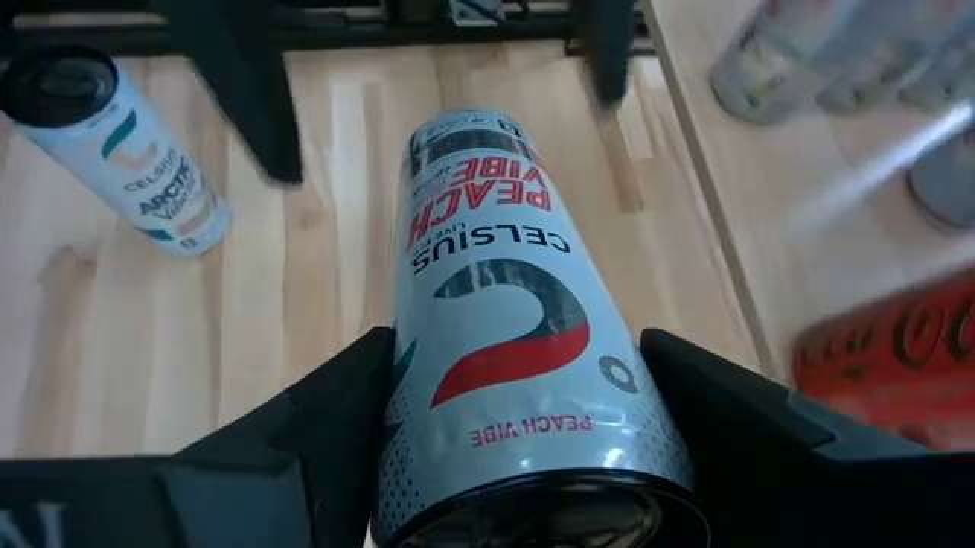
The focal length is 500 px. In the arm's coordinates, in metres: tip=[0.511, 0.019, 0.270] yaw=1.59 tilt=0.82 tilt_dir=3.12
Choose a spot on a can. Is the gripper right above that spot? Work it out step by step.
Can: pixel (511, 343)
Where the gripper would land: (532, 353)
Offset right in the image ≈ -0.008 m
Offset up in the image ≈ -0.007 m (as if seen from straight overhead; perspective puts the point's pixel above the landing spot)
Image right, in the arm's axes = (cos(yaw), sin(yaw)) = (cos(1.59), sin(1.59)) = (-0.019, 1.000)
Image up, in the arm's axes = (-sin(yaw), cos(yaw)) = (-1.000, -0.019)
Move = offset right · image right + offset up · image up = -0.008 · (-0.019, 1.000) + (-0.007) · (-1.000, -0.019) = (0.007, -0.008) m
Target = tip + move = (0.511, 0.019) + (0.007, -0.008) = (0.518, 0.011) m
Distance to move = √(0.007² + (-0.008)²) = 0.011 m
Lined up (within 0.02 m)? 0.011 < 0.02, so yes
